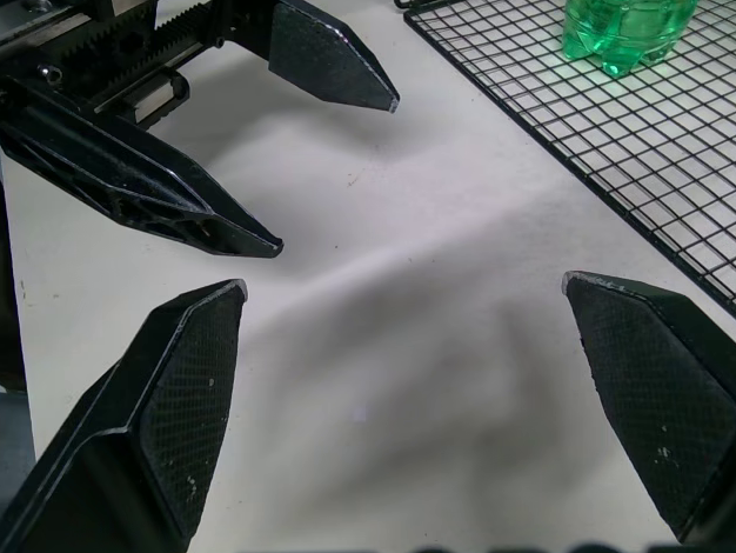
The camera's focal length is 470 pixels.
**What's the camera depth reading for the spot at pixel (x=488, y=113), in centimetres? Roughly is fine. Leave out the unit.**
23

**Estimate depth: the spot at pixel (x=329, y=206). Measure in centimetres. Roughly is fine. Leave out the unit.**
19

**I'm wondering how far the spot at pixel (x=488, y=113) is from the spot at pixel (x=329, y=206). Measure in centimetres. Roughly is fine. Leave out the unit.**
10

**Which of the two, the spot at pixel (x=330, y=451) or the spot at pixel (x=313, y=294), is further from the camera?**
spot at pixel (x=313, y=294)

**Estimate the distance that separates the spot at pixel (x=450, y=307) and the spot at pixel (x=69, y=352). Measure in centimetres. Roughly is fine. Leave out the unit.**
13

**Is the spot at pixel (x=450, y=307) less than 30 centimetres from the camera?**
Yes

**please estimate depth for the spot at pixel (x=361, y=65)
Measure in centimetres. Roughly is fine. Leave out the unit.**
15

**Work out how far the spot at pixel (x=69, y=352) is from the camera's viewpoint. Measure in centimetres. Roughly is fine. Leave out the unit.**
16

